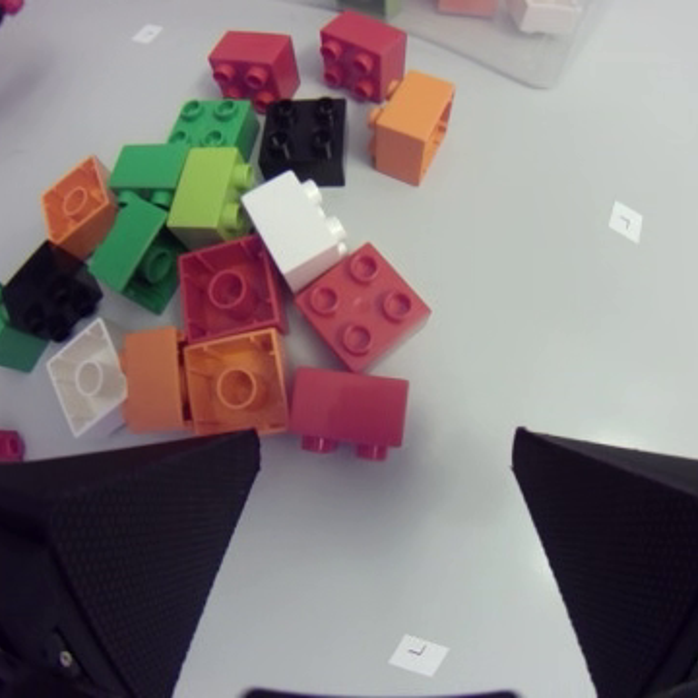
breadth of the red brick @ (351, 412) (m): 0.02
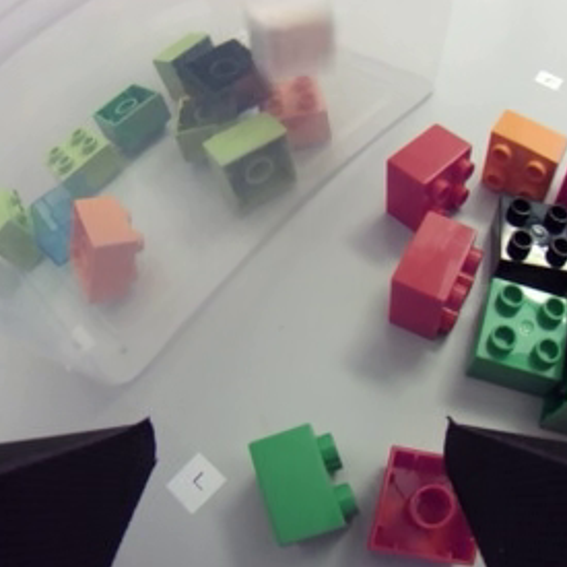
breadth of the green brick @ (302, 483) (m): 0.02
